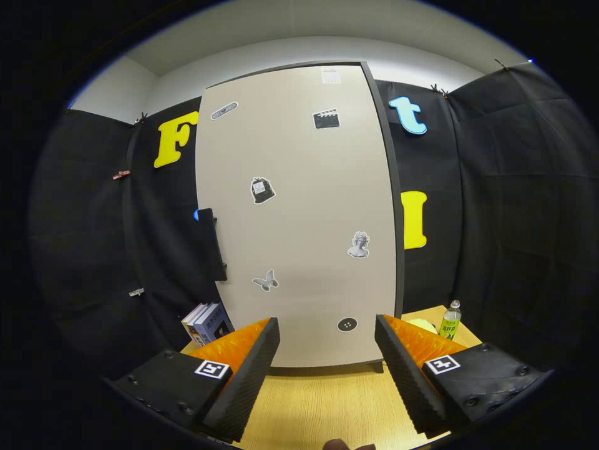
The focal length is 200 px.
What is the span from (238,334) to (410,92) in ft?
3.869

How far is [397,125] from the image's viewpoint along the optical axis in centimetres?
73.3

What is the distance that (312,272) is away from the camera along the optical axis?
333mm

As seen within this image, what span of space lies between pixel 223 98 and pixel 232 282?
40.7cm

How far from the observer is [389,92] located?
0.710 m

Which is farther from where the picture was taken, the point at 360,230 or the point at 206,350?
the point at 360,230

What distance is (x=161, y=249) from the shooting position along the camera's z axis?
2.421ft

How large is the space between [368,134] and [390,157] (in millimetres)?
57

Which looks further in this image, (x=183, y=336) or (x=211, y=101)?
(x=183, y=336)

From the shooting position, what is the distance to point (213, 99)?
0.309 metres

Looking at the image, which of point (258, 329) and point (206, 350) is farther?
point (258, 329)

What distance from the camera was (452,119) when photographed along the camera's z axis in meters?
0.687

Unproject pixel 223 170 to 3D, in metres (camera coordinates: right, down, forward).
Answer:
(-0.132, -0.106, 0.324)

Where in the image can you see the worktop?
(321, 407)

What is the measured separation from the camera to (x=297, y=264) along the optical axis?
0.333 m

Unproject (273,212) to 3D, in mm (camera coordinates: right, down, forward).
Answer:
(-42, -22, 324)

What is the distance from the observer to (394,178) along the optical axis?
294 mm

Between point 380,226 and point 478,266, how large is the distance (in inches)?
33.17
